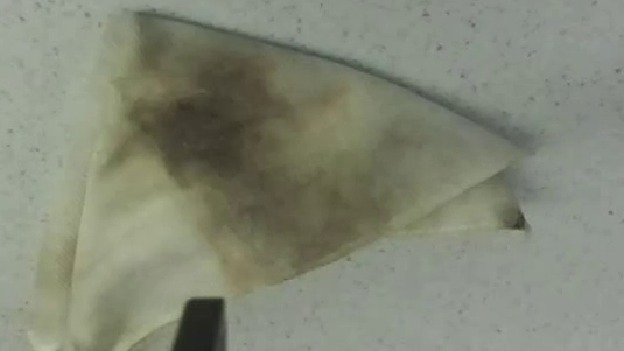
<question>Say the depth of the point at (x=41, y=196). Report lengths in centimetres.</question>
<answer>39.5 centimetres.</answer>
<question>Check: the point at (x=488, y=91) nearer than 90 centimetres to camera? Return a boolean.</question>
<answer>True</answer>
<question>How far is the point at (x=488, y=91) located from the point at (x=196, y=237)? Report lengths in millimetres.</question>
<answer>152 millimetres.</answer>
